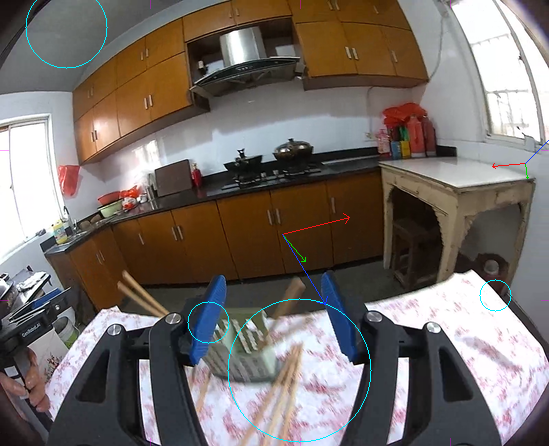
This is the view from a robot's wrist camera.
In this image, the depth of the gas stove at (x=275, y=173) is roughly 1.55 m.
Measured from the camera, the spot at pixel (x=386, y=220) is 1.35 m away.
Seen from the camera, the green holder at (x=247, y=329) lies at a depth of 0.33 m.
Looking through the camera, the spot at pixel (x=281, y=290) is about 1.54 m away.
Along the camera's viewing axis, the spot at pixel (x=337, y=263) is 1.60 m out.
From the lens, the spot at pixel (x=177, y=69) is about 1.27 m away.
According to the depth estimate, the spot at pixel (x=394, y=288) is 1.23 m from the camera.
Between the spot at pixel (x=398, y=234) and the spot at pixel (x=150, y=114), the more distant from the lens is the spot at pixel (x=150, y=114).
